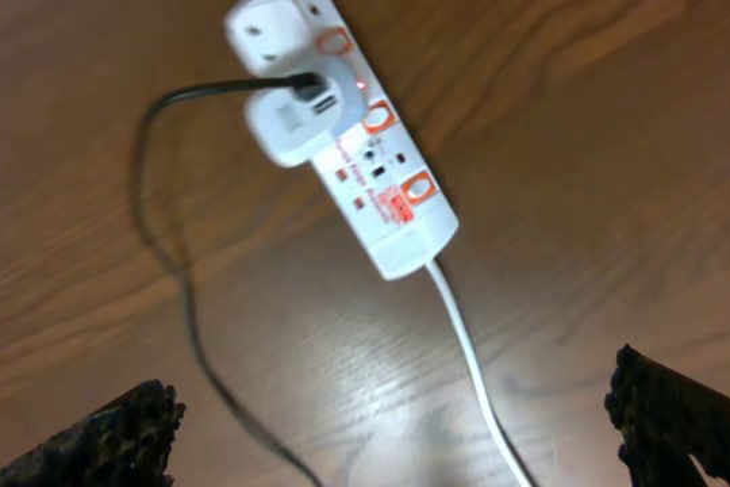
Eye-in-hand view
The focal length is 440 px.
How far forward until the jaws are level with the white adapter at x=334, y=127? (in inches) 7.4in.
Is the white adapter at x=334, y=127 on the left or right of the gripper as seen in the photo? Left.
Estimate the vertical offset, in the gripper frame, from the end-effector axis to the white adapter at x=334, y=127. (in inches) 1.0in up.
